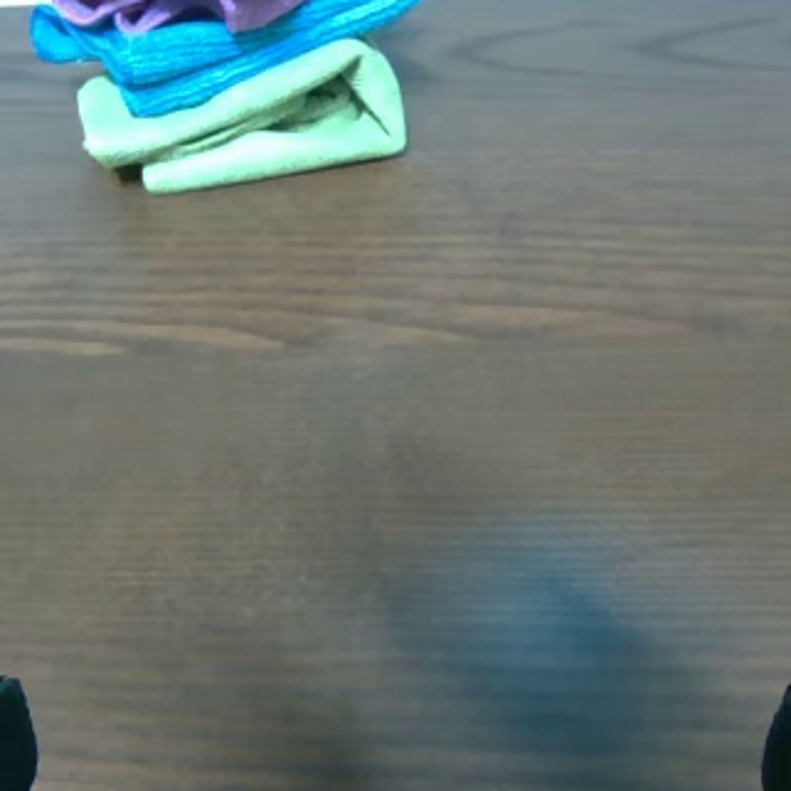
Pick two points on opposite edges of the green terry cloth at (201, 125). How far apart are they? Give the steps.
True span ≈ 15.1 cm
Endpoints: (83, 143), (400, 95)
Span in pixels = √((400 − 83)² + (143 − 95)²) = 321 px
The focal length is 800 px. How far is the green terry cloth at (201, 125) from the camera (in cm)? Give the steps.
Depth = focal length × true span ÷ span in pixels = 800 × 15.1 ÷ 321 = 37.6 cm
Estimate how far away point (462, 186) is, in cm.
38.5
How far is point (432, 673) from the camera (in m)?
0.227
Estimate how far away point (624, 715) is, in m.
0.217
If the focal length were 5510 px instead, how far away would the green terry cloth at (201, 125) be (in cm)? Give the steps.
Depth = focal length × true span ÷ span in pixels = 5510 × 15.1 ÷ 321 = 259.2 cm
